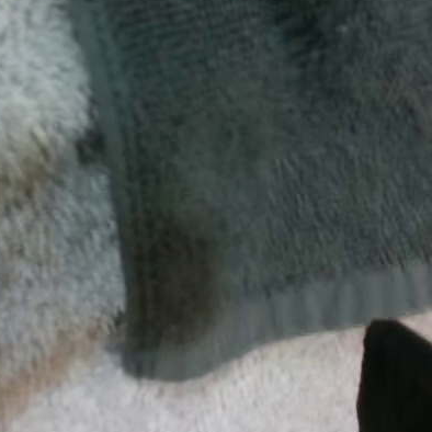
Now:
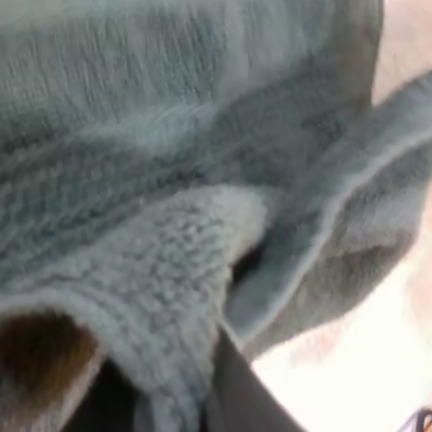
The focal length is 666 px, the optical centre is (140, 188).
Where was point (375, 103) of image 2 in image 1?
out of view
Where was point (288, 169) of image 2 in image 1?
out of view
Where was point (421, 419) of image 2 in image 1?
out of view
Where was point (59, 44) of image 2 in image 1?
out of view
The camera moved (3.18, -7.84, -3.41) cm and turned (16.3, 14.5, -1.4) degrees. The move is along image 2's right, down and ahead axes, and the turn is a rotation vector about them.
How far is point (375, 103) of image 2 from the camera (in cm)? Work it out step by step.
Match in image 1: out of view, so can't triangulate
Depth ≈ 24.5 cm
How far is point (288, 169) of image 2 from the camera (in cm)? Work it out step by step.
Match in image 1: out of view, so can't triangulate
Depth ≈ 18.9 cm
